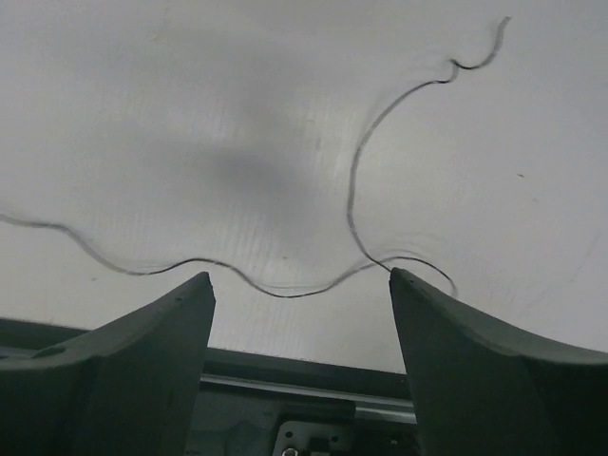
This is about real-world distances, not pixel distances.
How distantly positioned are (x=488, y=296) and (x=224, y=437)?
0.246 metres

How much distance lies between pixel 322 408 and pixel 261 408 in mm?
53

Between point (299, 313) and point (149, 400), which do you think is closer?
point (149, 400)

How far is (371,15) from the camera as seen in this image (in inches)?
9.08

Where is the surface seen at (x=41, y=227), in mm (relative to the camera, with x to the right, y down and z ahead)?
(-175, -4, 243)

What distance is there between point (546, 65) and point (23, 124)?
34.3 cm

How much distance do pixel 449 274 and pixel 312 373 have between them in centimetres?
13.6

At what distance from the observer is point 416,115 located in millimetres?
251

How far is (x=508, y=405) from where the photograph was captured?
0.211 feet

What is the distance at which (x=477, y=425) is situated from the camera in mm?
76

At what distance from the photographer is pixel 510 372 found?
0.064 metres

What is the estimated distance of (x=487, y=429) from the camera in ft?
0.239

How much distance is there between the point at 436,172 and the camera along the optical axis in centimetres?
26.5

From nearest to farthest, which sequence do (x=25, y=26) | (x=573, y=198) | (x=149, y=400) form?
(x=149, y=400) → (x=25, y=26) → (x=573, y=198)

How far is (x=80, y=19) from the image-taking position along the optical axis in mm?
213

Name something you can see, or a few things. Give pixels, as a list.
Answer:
- black strand (286,296)

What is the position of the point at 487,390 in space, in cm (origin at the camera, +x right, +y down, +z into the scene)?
(3.6, 3.1, 7.2)
